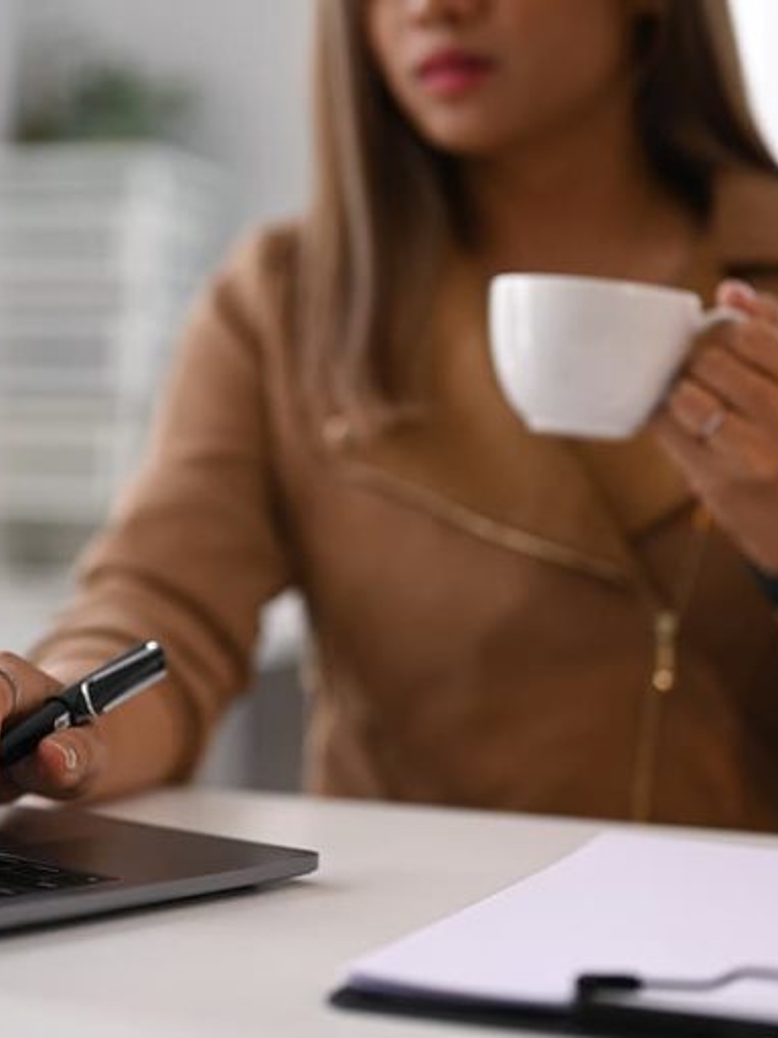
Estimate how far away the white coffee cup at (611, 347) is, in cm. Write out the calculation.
Endpoints: (488, 294), (733, 318)
True size ≈ 12.0 cm
Size in the image = √((733 − 488)² + (318 − 294)²) = 246 px
Focal length ≈ 1940 px
Depth = focal length × true size ÷ size in the image = 1940 × 12.0 ÷ 246 = 94.6 cm
